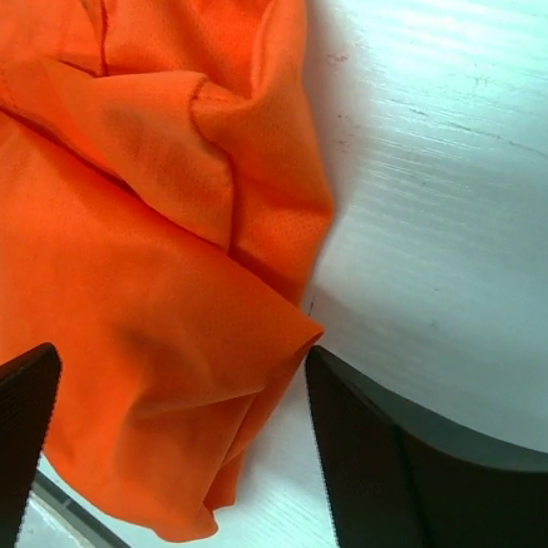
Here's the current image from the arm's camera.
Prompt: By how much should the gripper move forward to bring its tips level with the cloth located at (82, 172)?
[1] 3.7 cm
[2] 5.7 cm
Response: [2] 5.7 cm

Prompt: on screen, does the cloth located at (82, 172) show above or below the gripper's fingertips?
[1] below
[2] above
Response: [2] above

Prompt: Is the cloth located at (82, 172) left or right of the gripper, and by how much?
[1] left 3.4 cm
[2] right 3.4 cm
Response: [1] left 3.4 cm

